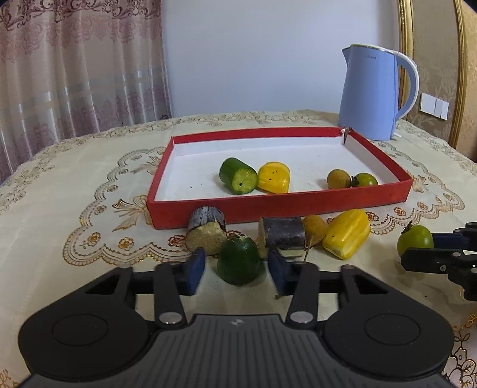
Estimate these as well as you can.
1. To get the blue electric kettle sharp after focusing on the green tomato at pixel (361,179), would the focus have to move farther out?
yes
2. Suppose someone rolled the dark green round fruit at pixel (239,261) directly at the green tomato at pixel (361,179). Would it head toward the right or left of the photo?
right
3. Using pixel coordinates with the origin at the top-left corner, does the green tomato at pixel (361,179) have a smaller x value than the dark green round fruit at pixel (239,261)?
no
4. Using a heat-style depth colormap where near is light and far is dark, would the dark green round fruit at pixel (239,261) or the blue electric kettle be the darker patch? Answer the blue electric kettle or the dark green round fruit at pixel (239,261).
the blue electric kettle
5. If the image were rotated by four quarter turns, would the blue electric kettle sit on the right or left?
right
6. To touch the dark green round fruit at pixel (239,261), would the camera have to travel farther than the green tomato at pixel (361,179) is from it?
no
